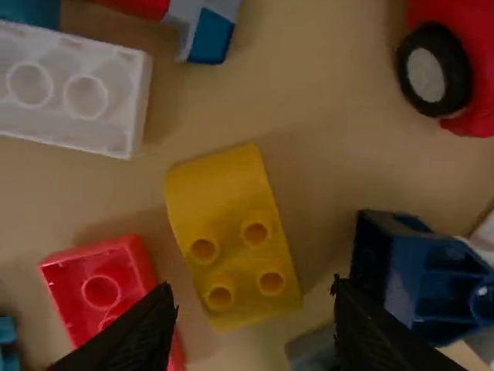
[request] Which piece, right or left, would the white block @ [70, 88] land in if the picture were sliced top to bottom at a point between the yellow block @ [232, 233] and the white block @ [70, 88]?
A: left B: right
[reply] A
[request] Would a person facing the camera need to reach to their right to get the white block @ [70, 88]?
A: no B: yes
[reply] B
